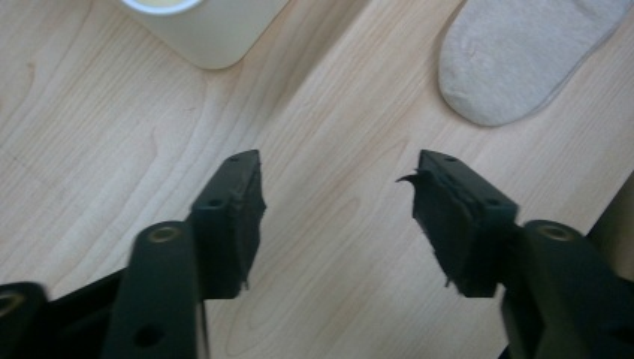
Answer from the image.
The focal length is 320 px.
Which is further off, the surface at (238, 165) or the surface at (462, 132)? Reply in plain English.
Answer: Between the surface at (462, 132) and the surface at (238, 165), the one that lies farther from the camera is the surface at (462, 132).
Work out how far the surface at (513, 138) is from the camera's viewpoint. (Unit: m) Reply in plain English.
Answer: The camera is separated from the surface at (513, 138) by 0.205 m.
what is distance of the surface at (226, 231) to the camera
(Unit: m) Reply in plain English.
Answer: Measured from the camera, the surface at (226, 231) is 0.077 m away.
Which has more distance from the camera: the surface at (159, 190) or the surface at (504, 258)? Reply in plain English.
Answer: When the surface at (504, 258) and the surface at (159, 190) are compared by camera distance, the farther is the surface at (159, 190).
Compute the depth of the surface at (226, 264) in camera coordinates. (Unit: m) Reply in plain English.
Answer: The camera is separated from the surface at (226, 264) by 0.079 m.
